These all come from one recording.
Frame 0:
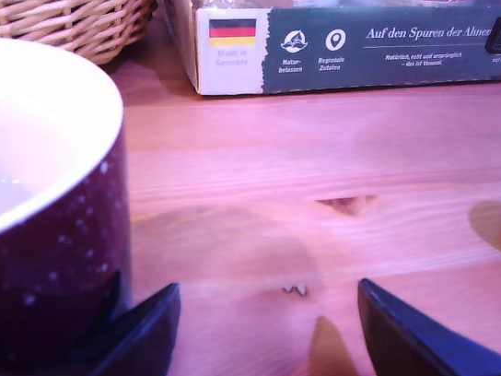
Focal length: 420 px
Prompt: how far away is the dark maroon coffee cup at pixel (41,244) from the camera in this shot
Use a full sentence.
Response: From the viewpoint of this photo, the dark maroon coffee cup at pixel (41,244) is 3 inches away.

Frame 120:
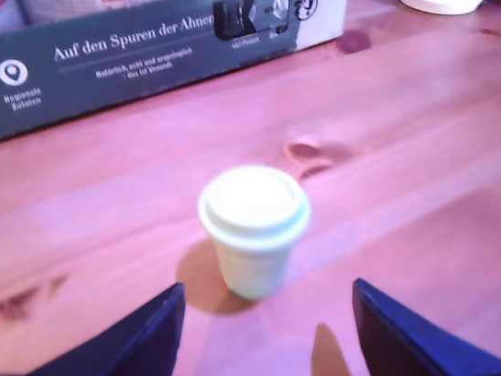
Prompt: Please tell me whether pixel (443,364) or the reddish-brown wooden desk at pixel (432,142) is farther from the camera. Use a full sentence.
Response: Of pixel (443,364) and the reddish-brown wooden desk at pixel (432,142), the one farther from the camera is the reddish-brown wooden desk at pixel (432,142).

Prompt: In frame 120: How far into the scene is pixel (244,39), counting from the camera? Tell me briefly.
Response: Pixel (244,39) is at a depth of 11 inches.

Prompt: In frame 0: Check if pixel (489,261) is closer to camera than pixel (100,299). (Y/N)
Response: N.

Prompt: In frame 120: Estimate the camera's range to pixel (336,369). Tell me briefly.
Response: The camera sees pixel (336,369) at a depth of 5 inches.

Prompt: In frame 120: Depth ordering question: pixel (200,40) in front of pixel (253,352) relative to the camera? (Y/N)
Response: N.

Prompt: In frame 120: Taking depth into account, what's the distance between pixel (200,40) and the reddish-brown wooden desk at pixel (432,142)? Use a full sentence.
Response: Pixel (200,40) and the reddish-brown wooden desk at pixel (432,142) sit about 6 inches from each other.

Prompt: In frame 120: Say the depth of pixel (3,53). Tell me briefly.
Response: Measured from the camera, pixel (3,53) is 8 inches away.

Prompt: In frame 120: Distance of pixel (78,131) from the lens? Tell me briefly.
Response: The distance from the camera to pixel (78,131) is 9 inches.

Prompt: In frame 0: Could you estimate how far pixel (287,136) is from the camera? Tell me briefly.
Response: Pixel (287,136) lies at roughly 9 inches from the camera.

